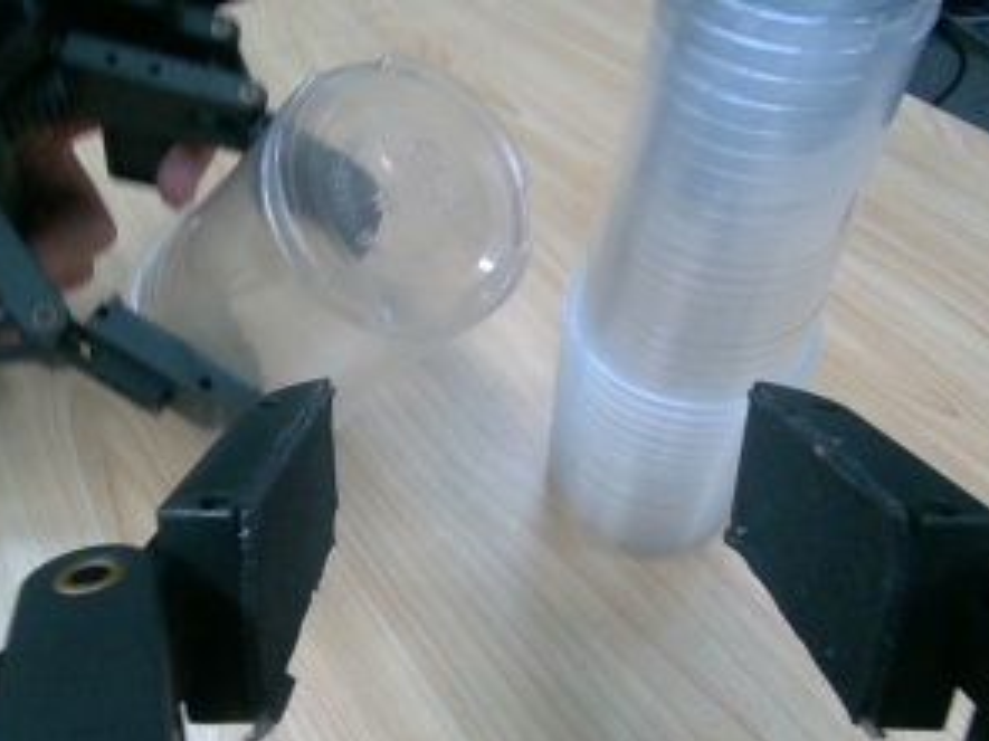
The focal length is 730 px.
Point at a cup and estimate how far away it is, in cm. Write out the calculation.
Position in the image: (350, 249)
Edges: (252, 153), (447, 337)
Apparent span = √((447 - 252)² + (337 - 153)²) = 268 px
Actual span ≈ 4.5 cm
Distance from the camera = focal length × actual span / apparent span = 730 × 4.5 / 268 = 12.3 cm
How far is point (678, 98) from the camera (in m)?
0.144
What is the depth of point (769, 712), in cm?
22.8
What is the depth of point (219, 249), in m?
0.147
